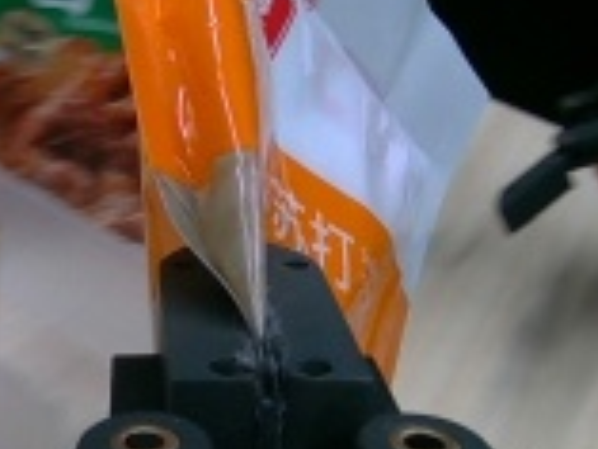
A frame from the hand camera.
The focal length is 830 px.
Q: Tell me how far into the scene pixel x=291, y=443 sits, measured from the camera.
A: Pixel x=291, y=443 is at a depth of 8.1 centimeters.
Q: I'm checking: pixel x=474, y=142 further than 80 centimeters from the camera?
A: No
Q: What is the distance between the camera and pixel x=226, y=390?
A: Looking through the camera, pixel x=226, y=390 is about 8.0 centimeters away.
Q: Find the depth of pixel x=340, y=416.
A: The picture puts pixel x=340, y=416 at a depth of 8.2 centimeters.
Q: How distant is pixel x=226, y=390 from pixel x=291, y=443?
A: The Euclidean distance from pixel x=291, y=443 to pixel x=226, y=390 measures 0.8 centimeters.
